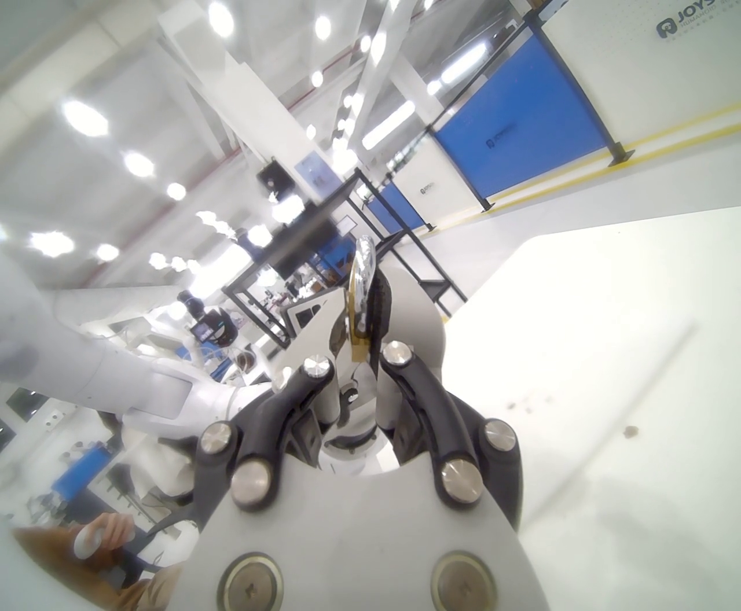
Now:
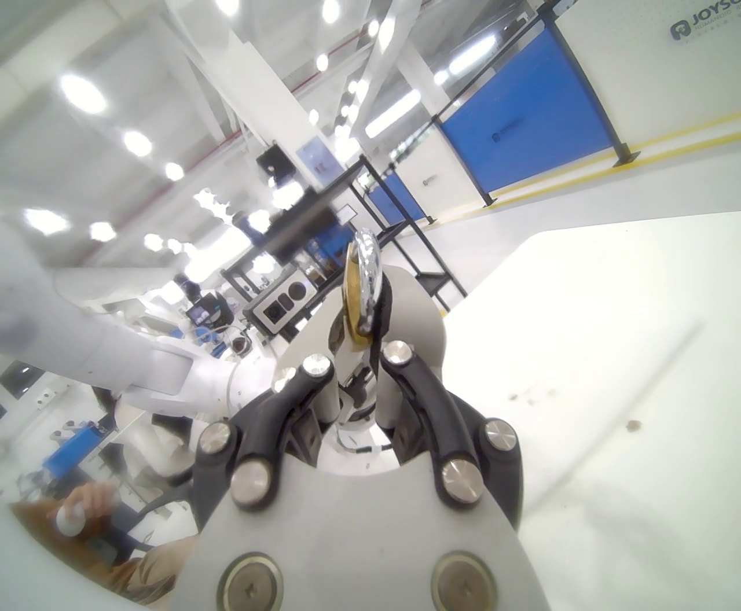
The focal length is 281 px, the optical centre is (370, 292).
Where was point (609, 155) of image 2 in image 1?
[604, 155]
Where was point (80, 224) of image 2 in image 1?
[85, 245]
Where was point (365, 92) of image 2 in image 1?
[360, 106]
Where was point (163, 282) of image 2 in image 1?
[168, 299]
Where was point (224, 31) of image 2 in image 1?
[220, 53]
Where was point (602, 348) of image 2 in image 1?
[598, 352]
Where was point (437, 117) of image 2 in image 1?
[432, 126]
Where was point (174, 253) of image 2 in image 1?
[178, 271]
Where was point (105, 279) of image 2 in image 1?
[111, 298]
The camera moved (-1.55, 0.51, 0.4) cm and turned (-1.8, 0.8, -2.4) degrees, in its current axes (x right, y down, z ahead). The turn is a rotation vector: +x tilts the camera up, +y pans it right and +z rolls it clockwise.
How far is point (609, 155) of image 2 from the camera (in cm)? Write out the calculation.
In image 1: (604, 155)
Lens distortion: too large to triangulate
Depth ≈ 194.7 cm
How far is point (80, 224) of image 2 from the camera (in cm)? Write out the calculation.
In image 1: (85, 245)
Lens distortion: too large to triangulate
Depth ≈ 427.0 cm
